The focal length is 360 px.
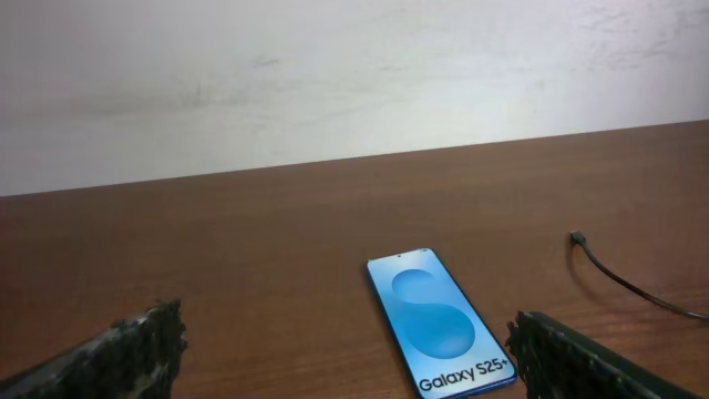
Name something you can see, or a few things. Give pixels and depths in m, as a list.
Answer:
- pale wall [334,77]: 0.562 m

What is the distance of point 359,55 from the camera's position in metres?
0.553

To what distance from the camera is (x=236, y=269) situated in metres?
0.389

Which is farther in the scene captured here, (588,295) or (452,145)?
(452,145)

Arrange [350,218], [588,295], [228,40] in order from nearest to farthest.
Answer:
1. [588,295]
2. [350,218]
3. [228,40]

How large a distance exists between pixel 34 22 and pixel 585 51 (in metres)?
0.823

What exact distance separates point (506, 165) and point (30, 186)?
0.773 metres

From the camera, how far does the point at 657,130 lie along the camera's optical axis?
660 millimetres

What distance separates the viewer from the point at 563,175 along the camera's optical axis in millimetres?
528

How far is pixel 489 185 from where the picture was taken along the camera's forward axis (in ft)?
1.693

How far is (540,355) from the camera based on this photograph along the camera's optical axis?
0.291ft

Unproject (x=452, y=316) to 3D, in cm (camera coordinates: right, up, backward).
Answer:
(8.3, -9.9, -30.8)

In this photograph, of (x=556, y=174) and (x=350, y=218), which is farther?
(x=556, y=174)

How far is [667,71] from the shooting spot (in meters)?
0.631

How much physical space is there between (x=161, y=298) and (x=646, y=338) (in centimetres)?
43.2

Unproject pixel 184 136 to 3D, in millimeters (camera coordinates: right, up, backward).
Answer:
(-275, 102, -576)

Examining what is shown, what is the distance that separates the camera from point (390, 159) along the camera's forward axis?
62.2 cm

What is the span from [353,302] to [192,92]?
1.361 ft
